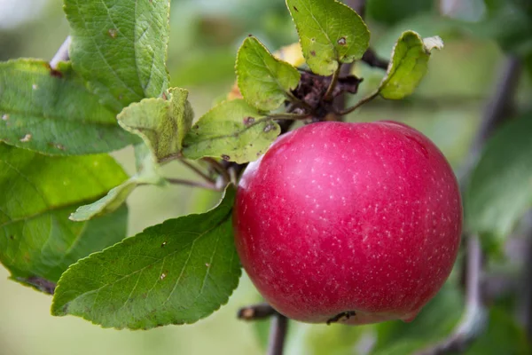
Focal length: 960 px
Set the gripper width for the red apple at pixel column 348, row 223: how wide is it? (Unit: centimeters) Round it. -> ~7 cm
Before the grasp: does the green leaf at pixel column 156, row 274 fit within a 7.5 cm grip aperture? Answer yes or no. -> yes
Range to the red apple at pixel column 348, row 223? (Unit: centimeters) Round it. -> ~30 cm
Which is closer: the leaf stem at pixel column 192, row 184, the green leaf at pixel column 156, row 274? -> the green leaf
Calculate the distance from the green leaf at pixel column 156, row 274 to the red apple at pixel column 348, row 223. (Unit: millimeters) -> ~65 mm
